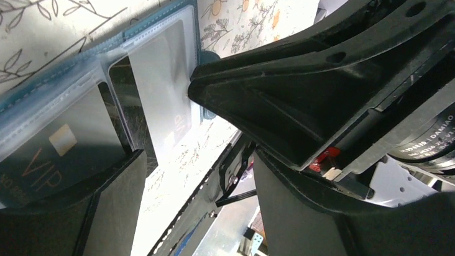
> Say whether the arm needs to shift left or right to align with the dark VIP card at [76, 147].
left
